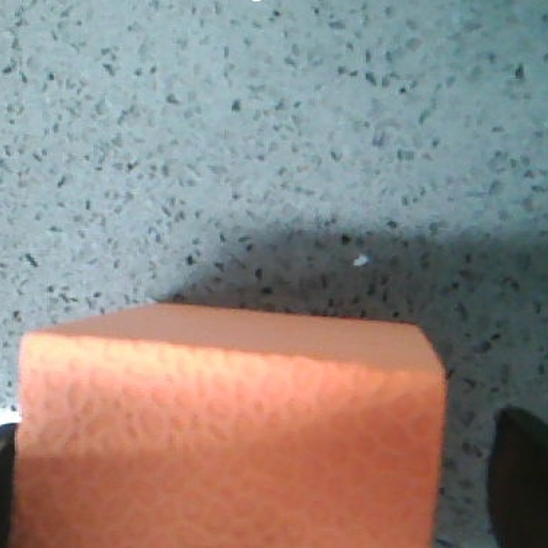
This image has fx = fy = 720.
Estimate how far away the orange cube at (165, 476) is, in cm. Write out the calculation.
Physical size ≈ 5.9 cm
Edges: (16, 468), (436, 491)
Size in the image = √((436 - 16)² + (491 - 468)²) = 421 px
Distance from the camera = focal length · physical size / size in the image = 720 · 5.9 / 421 = 10.1 cm
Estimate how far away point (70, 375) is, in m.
0.103
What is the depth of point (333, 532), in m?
0.098
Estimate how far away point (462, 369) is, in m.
0.154
